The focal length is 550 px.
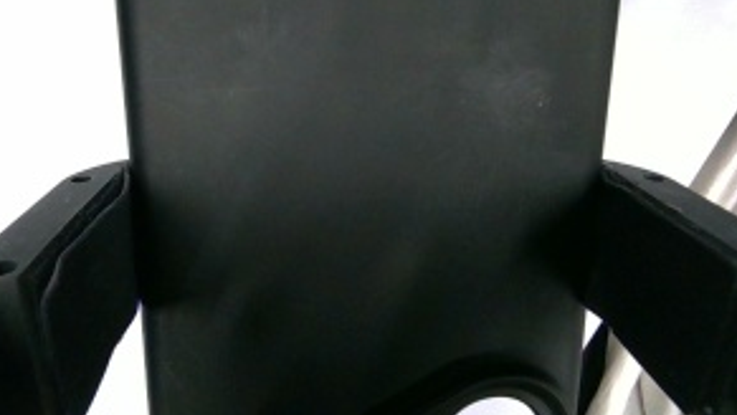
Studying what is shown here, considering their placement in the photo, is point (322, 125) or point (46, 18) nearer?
point (322, 125)

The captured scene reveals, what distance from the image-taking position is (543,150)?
0.084m

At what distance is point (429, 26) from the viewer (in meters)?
0.077

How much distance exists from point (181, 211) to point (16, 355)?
0.029m

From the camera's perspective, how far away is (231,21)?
74mm

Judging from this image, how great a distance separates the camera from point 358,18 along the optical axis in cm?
7.5

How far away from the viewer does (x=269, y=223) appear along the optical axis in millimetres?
82

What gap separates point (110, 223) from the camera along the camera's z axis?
2.99 inches

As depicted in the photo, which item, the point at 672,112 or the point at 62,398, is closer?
the point at 62,398

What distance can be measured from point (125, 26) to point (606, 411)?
0.292m

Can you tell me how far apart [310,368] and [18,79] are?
150 mm

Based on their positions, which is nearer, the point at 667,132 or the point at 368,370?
the point at 368,370

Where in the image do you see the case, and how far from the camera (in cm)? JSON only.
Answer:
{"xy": [365, 142], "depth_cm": 8.0}

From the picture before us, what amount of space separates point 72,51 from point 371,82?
138 mm

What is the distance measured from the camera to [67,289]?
65 millimetres

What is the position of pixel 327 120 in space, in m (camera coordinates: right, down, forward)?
(-0.006, -0.013, 0.079)

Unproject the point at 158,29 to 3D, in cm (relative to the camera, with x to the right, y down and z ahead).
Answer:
(-2.9, -2.5, 7.4)

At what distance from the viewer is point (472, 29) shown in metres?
0.077
